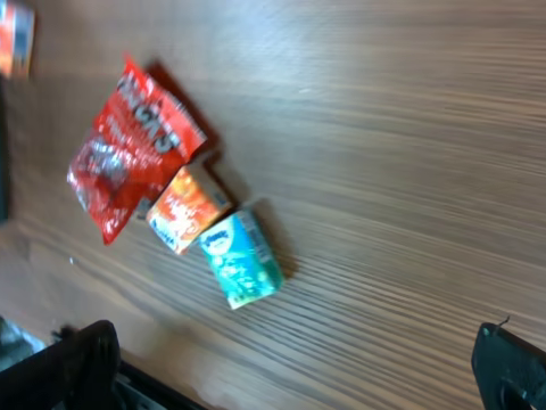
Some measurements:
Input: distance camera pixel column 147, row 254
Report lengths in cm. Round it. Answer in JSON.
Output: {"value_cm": 42}
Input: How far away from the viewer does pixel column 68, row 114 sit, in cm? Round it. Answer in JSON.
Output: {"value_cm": 43}
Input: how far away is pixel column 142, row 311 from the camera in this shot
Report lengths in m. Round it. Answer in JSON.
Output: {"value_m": 0.45}
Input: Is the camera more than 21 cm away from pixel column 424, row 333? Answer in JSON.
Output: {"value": true}
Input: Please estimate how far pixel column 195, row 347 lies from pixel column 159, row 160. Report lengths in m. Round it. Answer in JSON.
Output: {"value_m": 0.21}
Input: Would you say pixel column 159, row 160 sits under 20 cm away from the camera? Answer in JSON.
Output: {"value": false}
